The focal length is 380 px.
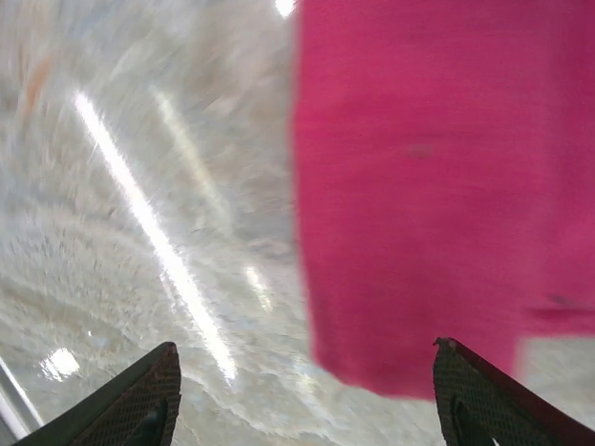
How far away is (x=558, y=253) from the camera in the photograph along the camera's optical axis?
0.173 metres

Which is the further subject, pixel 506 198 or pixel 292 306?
pixel 292 306

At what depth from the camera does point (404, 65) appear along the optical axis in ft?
0.534

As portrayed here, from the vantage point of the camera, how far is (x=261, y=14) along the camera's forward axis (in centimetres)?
16.9

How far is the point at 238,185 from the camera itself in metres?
0.182

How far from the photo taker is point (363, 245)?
18.1cm

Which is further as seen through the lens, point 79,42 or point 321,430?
point 321,430

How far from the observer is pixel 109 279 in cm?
19.5

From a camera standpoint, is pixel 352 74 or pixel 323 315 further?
pixel 323 315

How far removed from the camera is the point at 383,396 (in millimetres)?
196

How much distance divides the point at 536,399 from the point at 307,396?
0.153 meters

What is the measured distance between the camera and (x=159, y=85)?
0.177 metres

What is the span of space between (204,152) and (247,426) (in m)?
0.148

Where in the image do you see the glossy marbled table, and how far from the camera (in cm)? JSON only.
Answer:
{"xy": [134, 232], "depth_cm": 18.9}

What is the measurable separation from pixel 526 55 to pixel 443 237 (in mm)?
85

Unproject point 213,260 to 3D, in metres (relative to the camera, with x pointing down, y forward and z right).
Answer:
(0.019, 0.189, -0.042)

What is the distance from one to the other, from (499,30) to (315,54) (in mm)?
78

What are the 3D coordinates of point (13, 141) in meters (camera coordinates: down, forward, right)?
(-0.040, 0.185, -0.141)
